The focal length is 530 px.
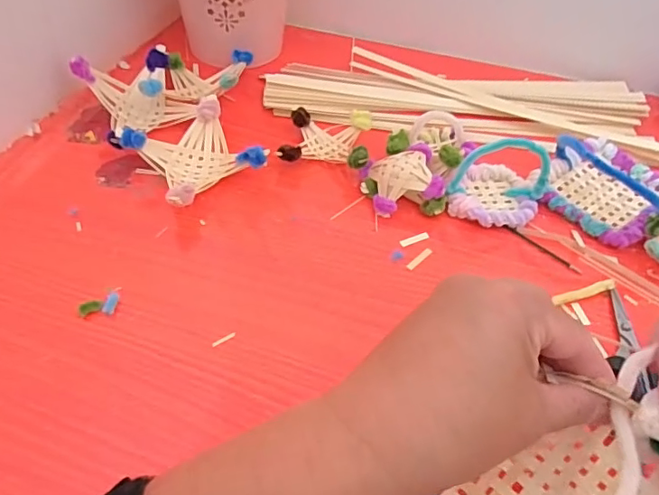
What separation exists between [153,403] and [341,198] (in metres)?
0.209

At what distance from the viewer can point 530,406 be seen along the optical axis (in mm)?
200

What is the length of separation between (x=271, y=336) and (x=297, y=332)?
0.016 meters

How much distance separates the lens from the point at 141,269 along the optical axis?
350 millimetres

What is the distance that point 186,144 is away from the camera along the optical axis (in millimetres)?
421

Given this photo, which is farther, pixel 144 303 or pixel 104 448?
pixel 144 303

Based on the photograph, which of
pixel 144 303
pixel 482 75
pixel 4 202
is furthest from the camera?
pixel 482 75

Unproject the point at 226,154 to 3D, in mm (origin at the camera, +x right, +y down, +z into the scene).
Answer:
(-82, -74, 422)

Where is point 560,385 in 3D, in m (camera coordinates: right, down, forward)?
(0.097, 0.058, 0.224)

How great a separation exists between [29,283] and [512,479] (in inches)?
11.93

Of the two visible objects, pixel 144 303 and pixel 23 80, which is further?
pixel 23 80

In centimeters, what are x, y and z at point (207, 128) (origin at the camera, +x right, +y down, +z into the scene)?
(-9.8, -9.5, 42.4)

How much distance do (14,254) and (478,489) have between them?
0.315 m

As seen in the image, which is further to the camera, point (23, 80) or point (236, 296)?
point (23, 80)

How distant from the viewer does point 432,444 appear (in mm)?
179

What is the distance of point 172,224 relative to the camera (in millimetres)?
381

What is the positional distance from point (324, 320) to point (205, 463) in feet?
0.502

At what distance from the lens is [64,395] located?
0.287 m

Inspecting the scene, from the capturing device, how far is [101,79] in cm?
43.6

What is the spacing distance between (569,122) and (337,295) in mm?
285

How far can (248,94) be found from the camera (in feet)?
1.619

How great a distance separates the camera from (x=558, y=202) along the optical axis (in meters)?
0.410

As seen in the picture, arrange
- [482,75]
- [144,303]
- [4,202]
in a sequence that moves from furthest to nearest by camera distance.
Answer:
[482,75], [4,202], [144,303]
